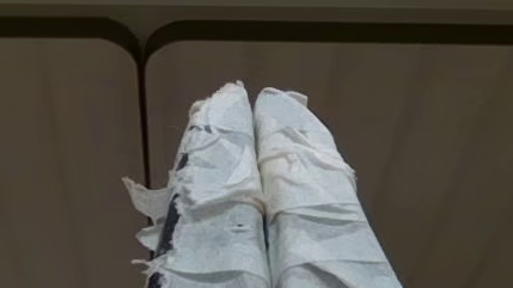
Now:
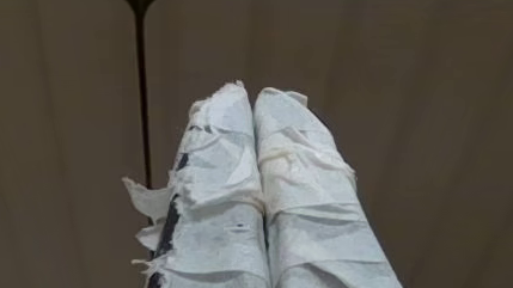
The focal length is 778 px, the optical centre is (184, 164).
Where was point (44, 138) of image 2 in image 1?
[50, 171]
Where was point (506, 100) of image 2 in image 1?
[488, 138]
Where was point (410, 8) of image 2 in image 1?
[396, 56]
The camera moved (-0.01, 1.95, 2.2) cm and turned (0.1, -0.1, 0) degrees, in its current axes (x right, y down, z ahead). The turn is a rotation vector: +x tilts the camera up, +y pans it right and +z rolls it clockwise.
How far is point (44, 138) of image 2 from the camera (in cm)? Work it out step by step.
Same point in image 1: (50, 171)
Lens distortion: small
Corrected for the turn = (50, 171) rotated by (-0.1, 0.1, 0) degrees = (51, 172)
Shift in y = 172 − 138 = 34 px
Pixels from centre = 172 − 164 = 8 px
Depth = (focal length × move down − pixels from centre × move ahead) ÷ shift = (778 × 1.95 − 8 × 2.2) ÷ 34 = (1517.1 − 17.6) ÷ 34 = 1499.5 ÷ 34 = 44.1 cm
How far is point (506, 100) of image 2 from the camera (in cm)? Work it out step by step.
Same point in image 1: (488, 138)
Lens distortion: small
Corrected for the turn = (488, 138) rotated by (-0.1, 0.1, 0) degrees = (490, 139)
Shift in y = 139 − 100 = 39 px
Pixels from centre = 139 − 164 = -25 px
Depth = (focal length × move down − pixels from centre × move ahead) ÷ shift = (778 × 1.95 − (-25) × 2.2) ÷ 39 = (1517.1 − (-55)) ÷ 39 = 1572.1 ÷ 39 = 40.3 cm
